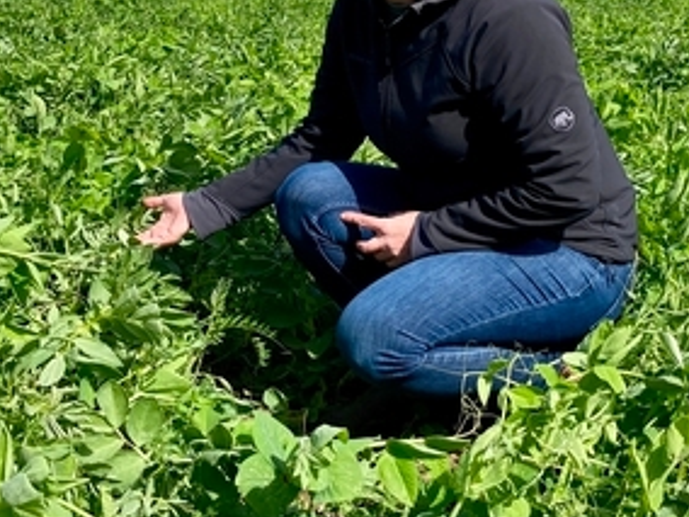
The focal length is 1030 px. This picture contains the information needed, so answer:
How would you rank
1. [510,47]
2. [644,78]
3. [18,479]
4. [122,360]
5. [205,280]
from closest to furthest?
[18,479], [122,360], [510,47], [205,280], [644,78]

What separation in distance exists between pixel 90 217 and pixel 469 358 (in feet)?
3.37

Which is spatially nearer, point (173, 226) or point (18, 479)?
point (18, 479)

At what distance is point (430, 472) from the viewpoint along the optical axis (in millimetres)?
1660

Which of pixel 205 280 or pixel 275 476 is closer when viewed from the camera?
pixel 275 476

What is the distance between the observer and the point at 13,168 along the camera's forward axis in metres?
3.06

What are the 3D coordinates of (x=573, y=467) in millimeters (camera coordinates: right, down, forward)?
(349, 313, 1621)

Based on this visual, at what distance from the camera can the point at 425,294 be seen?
2.47 meters

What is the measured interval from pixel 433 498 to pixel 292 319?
1381 millimetres

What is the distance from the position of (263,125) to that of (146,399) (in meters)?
2.40

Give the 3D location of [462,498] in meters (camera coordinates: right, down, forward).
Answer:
(0.17, 0.34, 1.54)

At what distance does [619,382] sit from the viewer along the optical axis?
1.67 m

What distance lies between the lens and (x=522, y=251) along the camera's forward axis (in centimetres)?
254

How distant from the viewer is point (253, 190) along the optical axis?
2933 mm

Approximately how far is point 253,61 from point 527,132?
13.0 feet

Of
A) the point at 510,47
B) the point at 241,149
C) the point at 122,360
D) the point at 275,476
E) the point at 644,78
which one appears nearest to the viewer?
the point at 275,476

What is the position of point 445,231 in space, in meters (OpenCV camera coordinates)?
(0.25, -0.07, 2.55)

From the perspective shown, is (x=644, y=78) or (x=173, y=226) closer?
(x=173, y=226)

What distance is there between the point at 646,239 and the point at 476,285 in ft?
2.87

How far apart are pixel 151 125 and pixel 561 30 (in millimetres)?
1782

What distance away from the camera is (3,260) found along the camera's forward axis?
1.91 m

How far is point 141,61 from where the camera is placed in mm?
5651

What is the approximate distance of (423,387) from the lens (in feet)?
8.39
